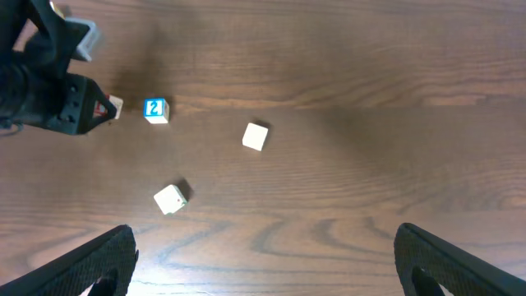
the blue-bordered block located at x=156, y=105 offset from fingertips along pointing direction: 32.2 cm
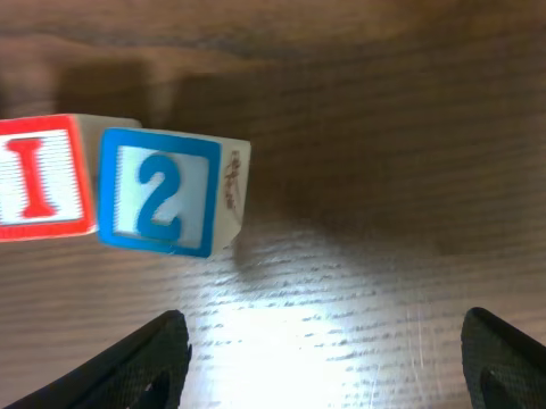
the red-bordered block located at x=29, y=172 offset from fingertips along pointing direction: 1.2 cm
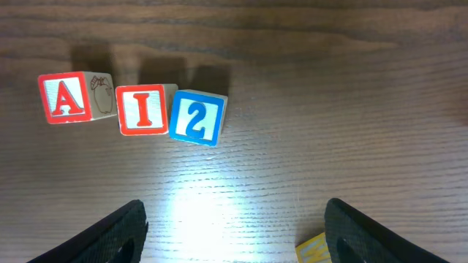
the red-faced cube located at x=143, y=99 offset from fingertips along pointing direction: 6.2 cm
